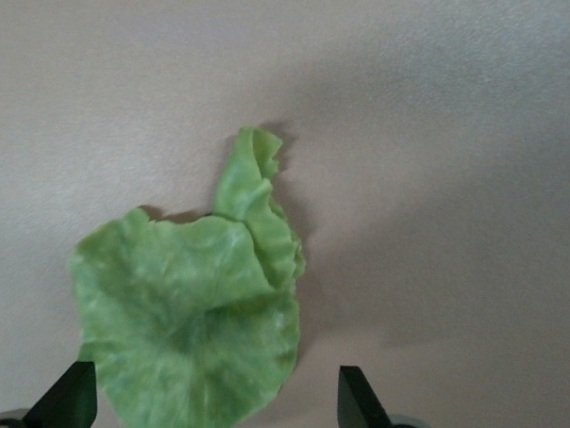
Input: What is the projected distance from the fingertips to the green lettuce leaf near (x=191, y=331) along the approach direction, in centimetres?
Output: About 1.8cm.
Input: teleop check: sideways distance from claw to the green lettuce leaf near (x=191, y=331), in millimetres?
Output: It's 12mm left.
